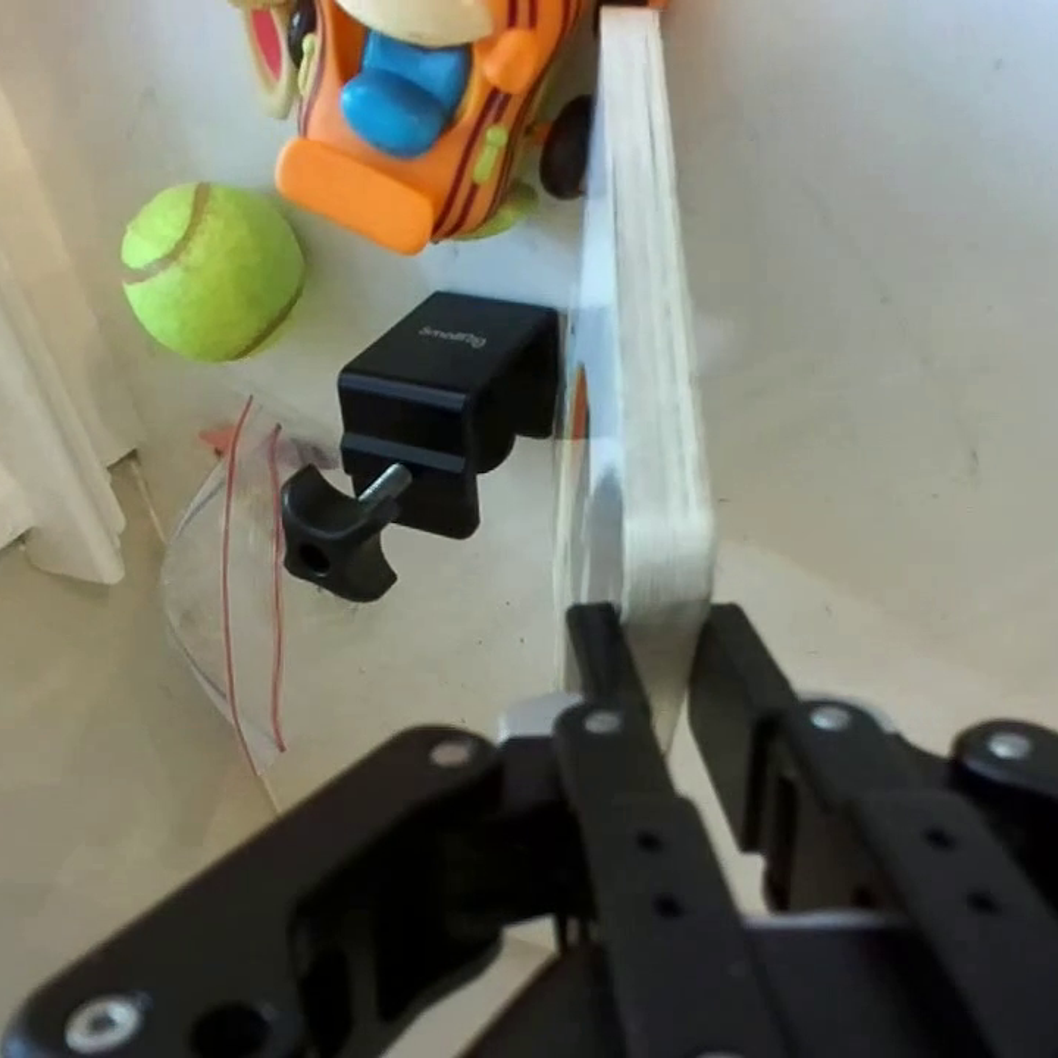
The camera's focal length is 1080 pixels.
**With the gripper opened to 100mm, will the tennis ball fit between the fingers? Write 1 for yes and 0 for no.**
1

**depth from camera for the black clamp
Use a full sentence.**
The black clamp appears at a camera distance of 334mm.

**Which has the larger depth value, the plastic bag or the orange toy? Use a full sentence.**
Between the plastic bag and the orange toy, the object deeper in the scene is the plastic bag.

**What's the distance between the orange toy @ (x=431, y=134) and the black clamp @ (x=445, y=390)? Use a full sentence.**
The 3D distance between the orange toy and the black clamp comes to 76mm.

